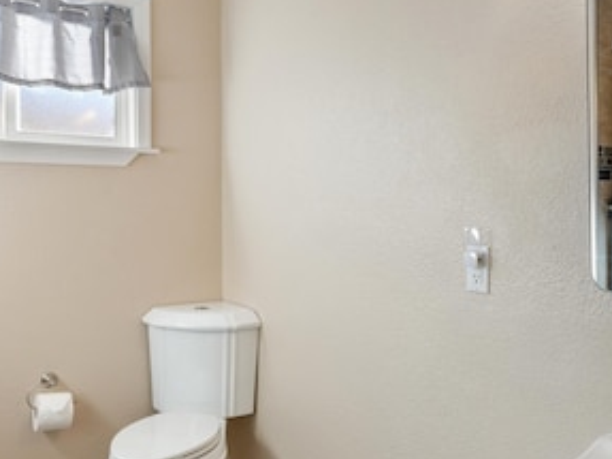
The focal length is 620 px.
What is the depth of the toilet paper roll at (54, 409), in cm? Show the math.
Edges: (30, 411), (74, 411)
True size: about 16.5 cm
Size in pixels = 74 - 30 = 44 px
Distance from the camera = focal length * true size / size in pixels = 620 * 16.5 / 44 = 232.5 cm
